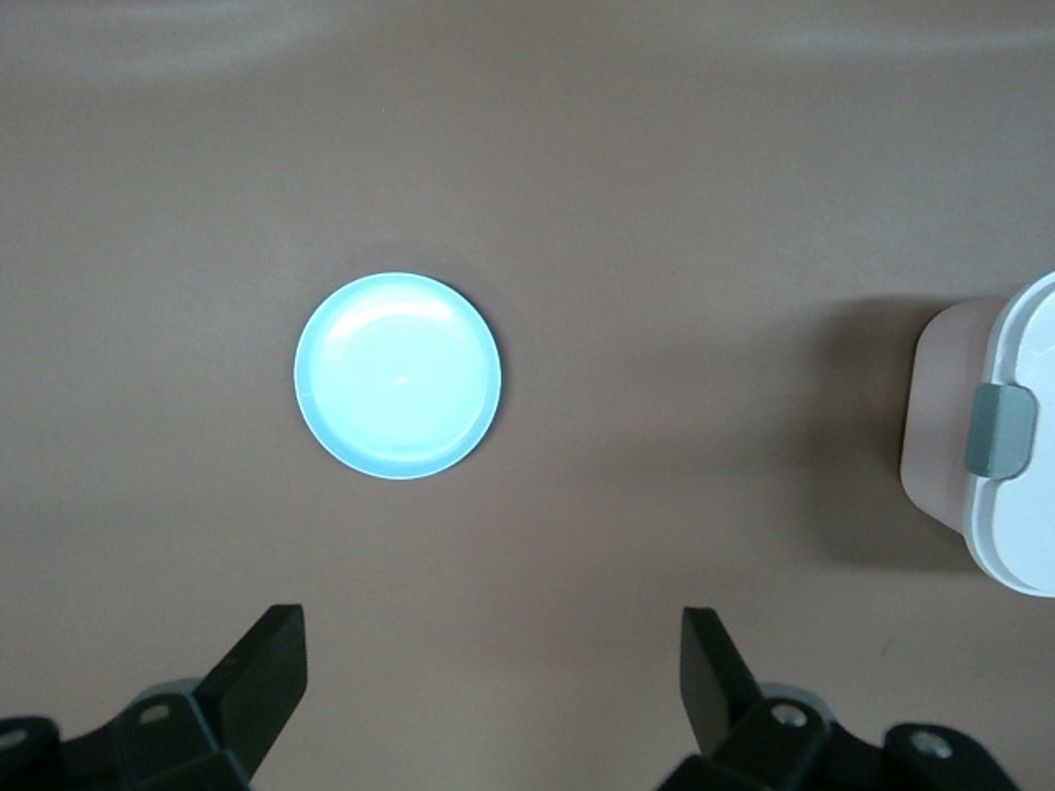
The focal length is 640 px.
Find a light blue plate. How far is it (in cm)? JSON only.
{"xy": [398, 369], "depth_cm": 58.4}
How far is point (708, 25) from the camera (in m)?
0.550
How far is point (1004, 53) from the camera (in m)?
0.551
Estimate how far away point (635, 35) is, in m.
0.551
